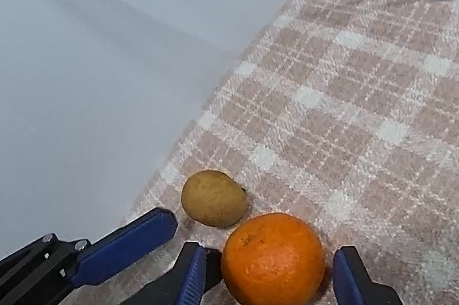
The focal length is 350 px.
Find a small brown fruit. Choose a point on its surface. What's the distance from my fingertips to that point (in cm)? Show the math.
Where the fingertips would meet: at (269, 261), depth ≈ 12.9 cm
Small brown fruit: at (212, 199), depth ≈ 15.1 cm
Ahead = object depth - fingertip depth = 15.1 - 12.9 = 2.2 cm
Right of the fingertips ≈ -2.4 cm
Down from the fingertips ≈ -2.1 cm
Total distance = √(ahead² + right² + down²) = √(2.2² + (-2.4)² + (-2.1)²) = 3.9 cm
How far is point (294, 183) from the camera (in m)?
0.154
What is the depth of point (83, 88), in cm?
17.0
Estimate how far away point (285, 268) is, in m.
0.113
